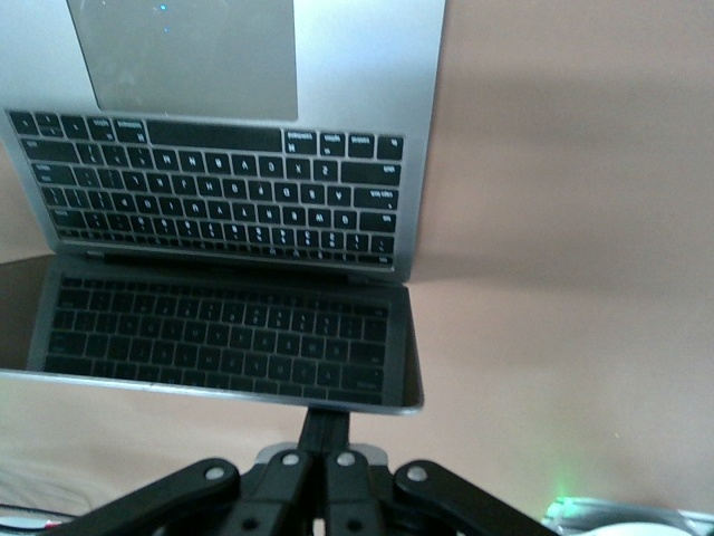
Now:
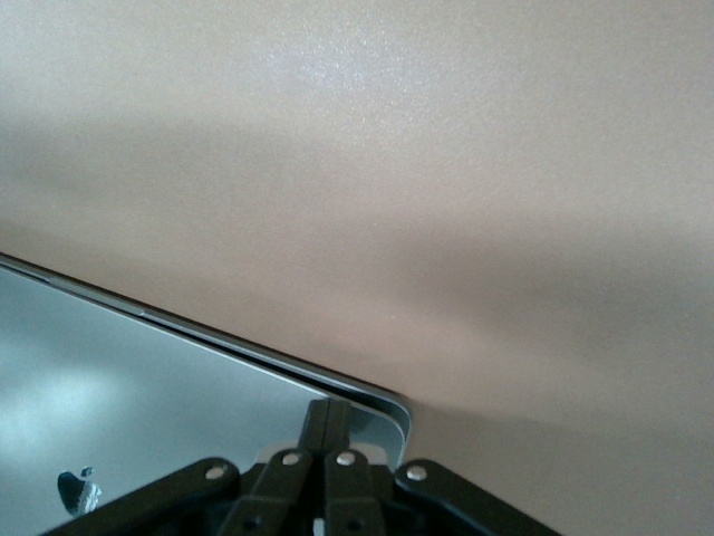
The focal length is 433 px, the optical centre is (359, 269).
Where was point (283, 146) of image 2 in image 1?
out of view
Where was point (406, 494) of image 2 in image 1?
on the gripper
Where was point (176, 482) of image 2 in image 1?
on the gripper
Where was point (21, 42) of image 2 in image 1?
out of view
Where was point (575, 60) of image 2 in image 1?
out of view
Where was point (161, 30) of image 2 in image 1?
out of view
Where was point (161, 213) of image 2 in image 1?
out of view
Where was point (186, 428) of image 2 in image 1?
[275, 55]
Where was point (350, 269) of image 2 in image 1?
out of view
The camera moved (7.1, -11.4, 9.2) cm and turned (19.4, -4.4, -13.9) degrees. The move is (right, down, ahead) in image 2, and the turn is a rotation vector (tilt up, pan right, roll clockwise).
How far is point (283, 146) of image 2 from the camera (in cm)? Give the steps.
In image 1: out of view, so can't triangulate
Depth by eye ≈ 16.4 cm
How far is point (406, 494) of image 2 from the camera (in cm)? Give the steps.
In image 1: it moves with the camera, so can't triangulate
Depth by eye ≈ 10.4 cm
